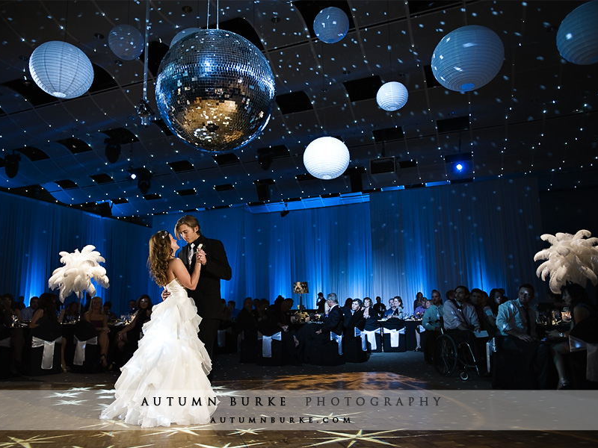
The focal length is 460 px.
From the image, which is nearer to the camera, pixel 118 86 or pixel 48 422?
pixel 48 422

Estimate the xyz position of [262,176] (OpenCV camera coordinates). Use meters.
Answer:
(-0.94, -1.23, 11.94)

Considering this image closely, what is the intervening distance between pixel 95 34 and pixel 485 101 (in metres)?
6.45

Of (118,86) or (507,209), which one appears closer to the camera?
(118,86)

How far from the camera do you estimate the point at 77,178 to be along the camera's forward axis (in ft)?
39.9

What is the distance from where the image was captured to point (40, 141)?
9746 mm

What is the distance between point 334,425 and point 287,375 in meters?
3.21

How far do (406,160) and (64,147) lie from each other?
7.97 metres

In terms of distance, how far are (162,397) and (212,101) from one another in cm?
214

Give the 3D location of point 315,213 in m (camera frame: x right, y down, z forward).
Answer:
(0.53, -0.33, 15.32)

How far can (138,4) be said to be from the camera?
596 cm

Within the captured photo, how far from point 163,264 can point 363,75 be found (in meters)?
5.24

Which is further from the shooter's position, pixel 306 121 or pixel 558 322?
pixel 306 121

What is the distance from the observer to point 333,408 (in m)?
3.66

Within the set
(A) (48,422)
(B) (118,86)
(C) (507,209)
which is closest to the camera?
(A) (48,422)

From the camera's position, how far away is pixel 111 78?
7.63m

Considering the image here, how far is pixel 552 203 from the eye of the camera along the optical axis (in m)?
13.6

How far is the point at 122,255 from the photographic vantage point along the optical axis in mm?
15986

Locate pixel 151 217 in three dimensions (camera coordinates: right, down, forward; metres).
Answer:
(-5.40, -0.23, 16.80)

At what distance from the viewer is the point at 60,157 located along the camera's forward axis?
35.4 feet

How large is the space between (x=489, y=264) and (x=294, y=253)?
602 cm

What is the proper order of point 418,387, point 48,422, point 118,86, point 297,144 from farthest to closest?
point 297,144, point 118,86, point 418,387, point 48,422

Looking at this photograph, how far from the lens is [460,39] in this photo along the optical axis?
158 inches
